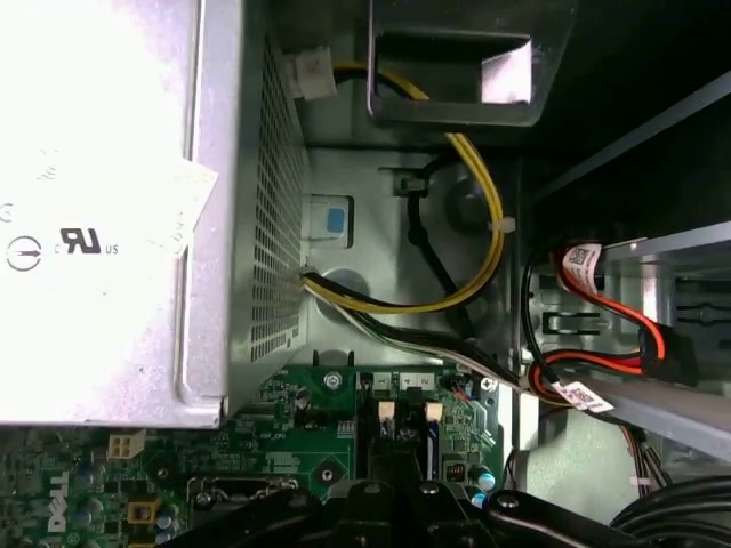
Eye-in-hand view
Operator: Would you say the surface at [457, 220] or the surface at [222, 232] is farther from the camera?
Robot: Looks like the surface at [457, 220].
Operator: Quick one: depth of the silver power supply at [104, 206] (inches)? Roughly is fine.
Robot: I'd say 3 inches.
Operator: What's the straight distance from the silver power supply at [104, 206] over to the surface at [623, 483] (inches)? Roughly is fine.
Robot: Approximately 10 inches.
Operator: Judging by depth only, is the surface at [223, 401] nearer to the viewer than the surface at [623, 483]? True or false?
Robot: true
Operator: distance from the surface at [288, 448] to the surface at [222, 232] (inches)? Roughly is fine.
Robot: The distance is about 6 inches.
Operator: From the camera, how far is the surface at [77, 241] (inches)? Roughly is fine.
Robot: Approximately 3 inches.
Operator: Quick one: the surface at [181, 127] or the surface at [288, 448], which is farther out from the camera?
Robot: The surface at [288, 448] is the farther one.
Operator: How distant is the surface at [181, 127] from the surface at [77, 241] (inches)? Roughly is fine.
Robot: roughly 1 inch
